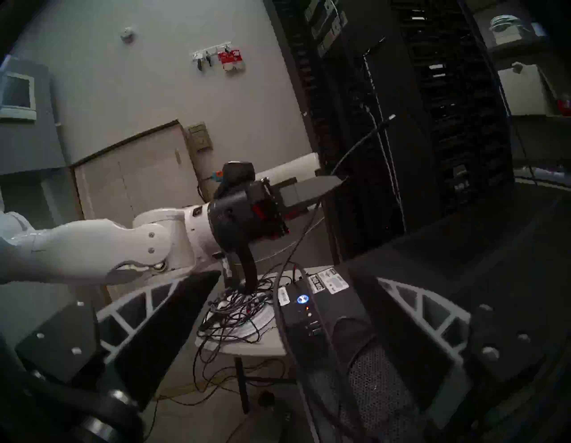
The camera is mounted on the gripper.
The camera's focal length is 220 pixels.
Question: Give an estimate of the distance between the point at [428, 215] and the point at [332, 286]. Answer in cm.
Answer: 32 centimetres

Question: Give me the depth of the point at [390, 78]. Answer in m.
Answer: 0.44 metres

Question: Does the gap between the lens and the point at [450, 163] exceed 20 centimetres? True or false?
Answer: true

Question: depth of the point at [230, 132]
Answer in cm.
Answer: 107 centimetres

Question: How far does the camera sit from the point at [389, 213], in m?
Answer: 1.17 metres

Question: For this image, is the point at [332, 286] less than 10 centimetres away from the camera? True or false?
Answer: false

